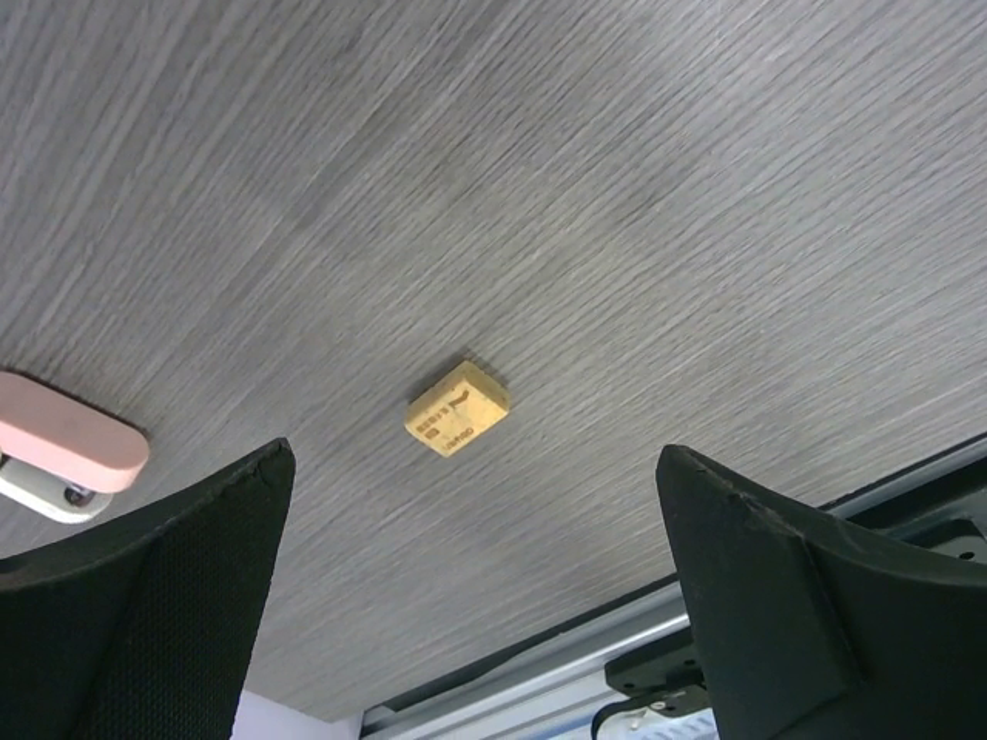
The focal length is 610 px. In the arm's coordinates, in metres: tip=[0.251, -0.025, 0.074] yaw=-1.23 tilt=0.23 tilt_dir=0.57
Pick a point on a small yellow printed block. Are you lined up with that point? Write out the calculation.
Small yellow printed block: at (468, 401)
Where the gripper would land: (493, 312)
Gap right in the picture ≈ -0.008 m
Gap up in the picture ≈ -0.028 m
Picture right, in the arm's axes = (cos(yaw), sin(yaw)) = (cos(-1.23), sin(-1.23)) = (0.334, -0.942)
Picture up, in the arm's axes = (-sin(yaw), cos(yaw)) = (0.942, 0.334)
Move = gap right × picture right + gap up × picture up = -0.008 × (0.334, -0.942) + (-0.028) × (0.942, 0.334) = (-0.029, -0.002) m
Target = tip + move = (0.251, -0.025) + (-0.029, -0.002) = (0.222, -0.027) m
Distance to move = √((-0.029)² + (-0.002)²) = 0.029 m
Lined up (within 0.02 m)? 0.029 ≥ 0.02, so no
